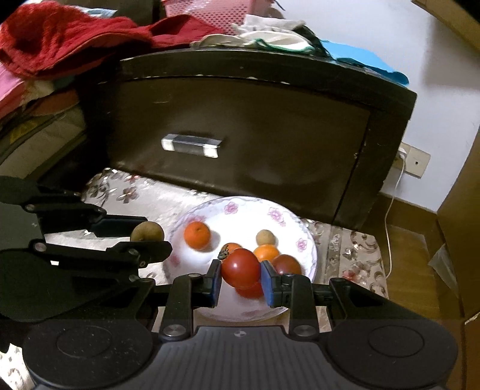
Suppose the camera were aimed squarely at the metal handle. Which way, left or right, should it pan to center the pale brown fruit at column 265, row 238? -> right
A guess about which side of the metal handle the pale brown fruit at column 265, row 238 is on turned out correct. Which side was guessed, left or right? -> right
